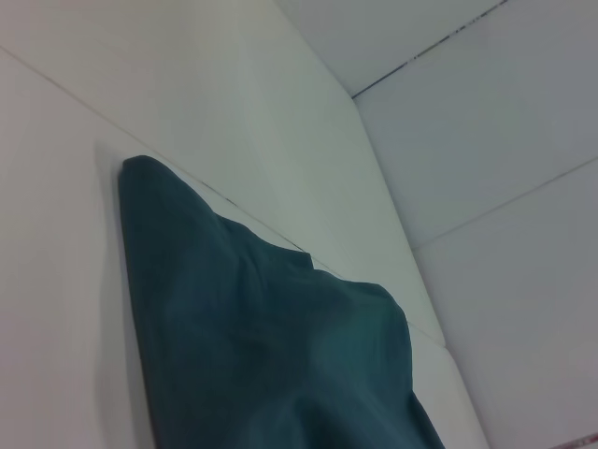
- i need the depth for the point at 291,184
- The point at 291,184 sits about 641 millimeters away.
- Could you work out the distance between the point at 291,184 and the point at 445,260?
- Roughly 455 millimeters.
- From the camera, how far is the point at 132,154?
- The depth is 388 millimeters.
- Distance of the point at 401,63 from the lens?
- Depth: 1165 millimeters.
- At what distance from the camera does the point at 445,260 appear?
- The point at 445,260 sits about 995 millimeters away.
